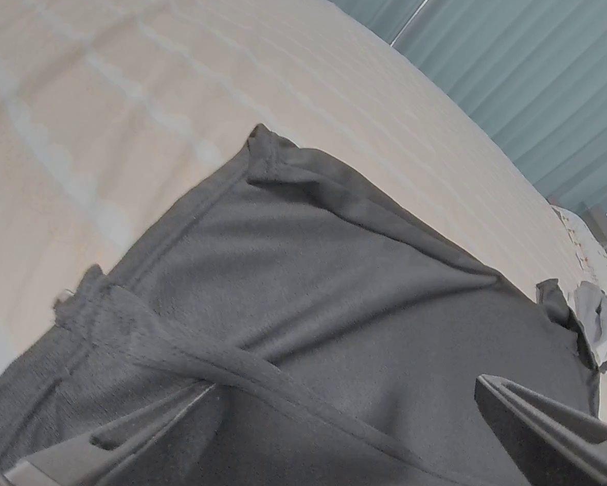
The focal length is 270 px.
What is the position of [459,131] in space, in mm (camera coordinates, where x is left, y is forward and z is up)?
(-387, 576, 291)

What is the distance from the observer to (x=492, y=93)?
1117 mm

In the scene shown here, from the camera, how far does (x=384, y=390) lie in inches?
4.59

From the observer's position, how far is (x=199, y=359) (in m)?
0.089

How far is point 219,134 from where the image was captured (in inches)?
7.17

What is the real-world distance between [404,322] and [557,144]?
5.837 feet

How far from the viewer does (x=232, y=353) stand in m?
0.096

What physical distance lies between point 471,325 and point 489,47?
5.242 ft

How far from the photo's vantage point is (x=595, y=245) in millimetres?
761

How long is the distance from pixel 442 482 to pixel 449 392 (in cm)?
5.4

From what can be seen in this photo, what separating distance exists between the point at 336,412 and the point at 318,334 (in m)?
0.036

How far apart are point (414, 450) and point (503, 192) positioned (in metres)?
0.597

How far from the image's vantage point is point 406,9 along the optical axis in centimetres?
108.2

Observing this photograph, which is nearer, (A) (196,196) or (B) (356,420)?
(B) (356,420)

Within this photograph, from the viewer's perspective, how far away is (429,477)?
9.6 centimetres

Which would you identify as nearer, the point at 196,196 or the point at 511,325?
the point at 196,196

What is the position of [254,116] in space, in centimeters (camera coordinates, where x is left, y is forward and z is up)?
(4.2, 21.1, 10.4)

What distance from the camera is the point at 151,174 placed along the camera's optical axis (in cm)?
14.1

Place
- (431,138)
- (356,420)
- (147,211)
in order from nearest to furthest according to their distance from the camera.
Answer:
(356,420), (147,211), (431,138)

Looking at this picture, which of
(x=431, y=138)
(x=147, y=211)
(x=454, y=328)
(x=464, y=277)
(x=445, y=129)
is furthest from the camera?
(x=445, y=129)

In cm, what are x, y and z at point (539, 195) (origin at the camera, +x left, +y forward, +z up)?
(-101.6, 87.1, 22.0)

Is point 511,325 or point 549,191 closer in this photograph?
point 511,325

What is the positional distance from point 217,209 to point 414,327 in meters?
0.133
